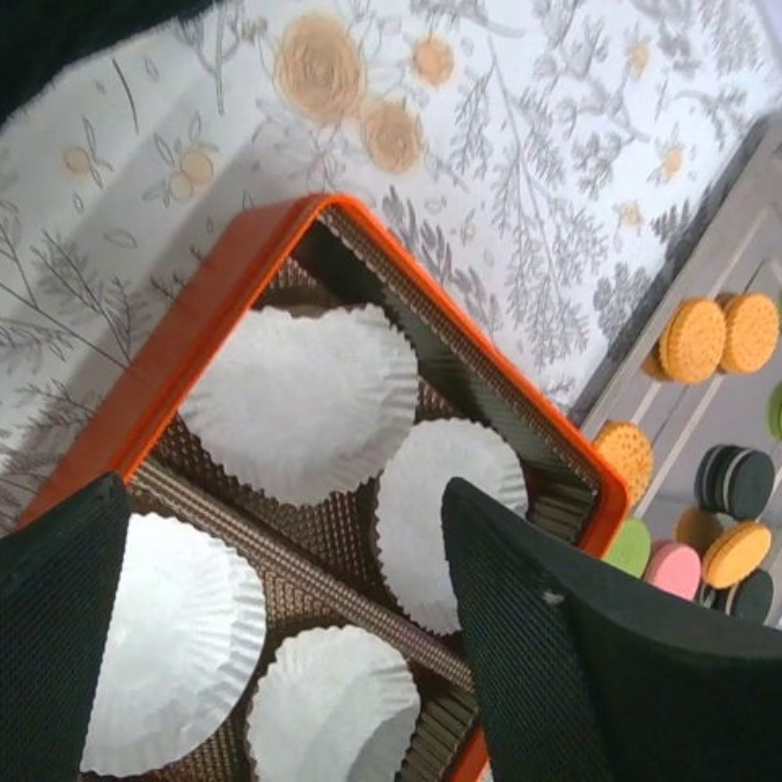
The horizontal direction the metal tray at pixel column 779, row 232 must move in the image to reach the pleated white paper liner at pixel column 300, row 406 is left.
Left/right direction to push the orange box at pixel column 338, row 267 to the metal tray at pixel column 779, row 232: right.
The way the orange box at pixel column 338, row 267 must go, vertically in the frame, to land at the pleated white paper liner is down.
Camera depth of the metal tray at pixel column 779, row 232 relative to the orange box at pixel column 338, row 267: farther.
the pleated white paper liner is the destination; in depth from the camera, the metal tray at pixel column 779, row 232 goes closer
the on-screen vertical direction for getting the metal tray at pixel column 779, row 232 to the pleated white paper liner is down
